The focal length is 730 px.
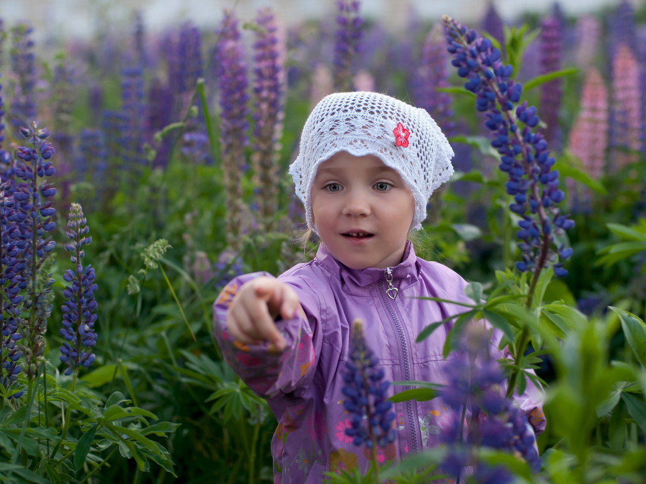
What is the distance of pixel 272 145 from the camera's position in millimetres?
3746

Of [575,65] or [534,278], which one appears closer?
[534,278]

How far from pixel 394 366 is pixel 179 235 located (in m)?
2.34

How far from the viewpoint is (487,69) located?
174 centimetres

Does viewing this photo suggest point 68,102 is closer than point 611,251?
No

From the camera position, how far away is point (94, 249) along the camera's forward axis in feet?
12.8

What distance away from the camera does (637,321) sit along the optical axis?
203 cm

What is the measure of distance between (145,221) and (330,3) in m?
9.45

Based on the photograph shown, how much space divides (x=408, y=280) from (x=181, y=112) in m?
3.21

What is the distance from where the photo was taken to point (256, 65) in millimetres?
3970

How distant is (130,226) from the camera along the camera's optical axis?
10.4ft

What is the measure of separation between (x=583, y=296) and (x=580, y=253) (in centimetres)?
38

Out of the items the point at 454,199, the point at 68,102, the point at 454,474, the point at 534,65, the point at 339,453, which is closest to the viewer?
the point at 454,474

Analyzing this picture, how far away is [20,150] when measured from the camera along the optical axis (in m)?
2.01

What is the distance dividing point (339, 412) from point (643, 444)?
142 cm

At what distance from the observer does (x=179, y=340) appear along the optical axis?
10.4 ft

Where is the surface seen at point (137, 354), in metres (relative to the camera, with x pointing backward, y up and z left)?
(-2.94, -0.45, 0.75)

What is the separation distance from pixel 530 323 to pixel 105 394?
1.90 metres

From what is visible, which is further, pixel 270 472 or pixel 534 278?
pixel 270 472

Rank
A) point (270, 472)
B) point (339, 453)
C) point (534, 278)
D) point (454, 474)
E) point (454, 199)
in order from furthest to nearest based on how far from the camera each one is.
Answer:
point (454, 199) → point (270, 472) → point (339, 453) → point (534, 278) → point (454, 474)

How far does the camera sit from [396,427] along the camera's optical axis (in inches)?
77.1

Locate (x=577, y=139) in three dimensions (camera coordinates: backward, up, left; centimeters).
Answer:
(-507, 72, -177)

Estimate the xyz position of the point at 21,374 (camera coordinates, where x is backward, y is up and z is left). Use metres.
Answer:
(-2.07, -0.38, 0.86)
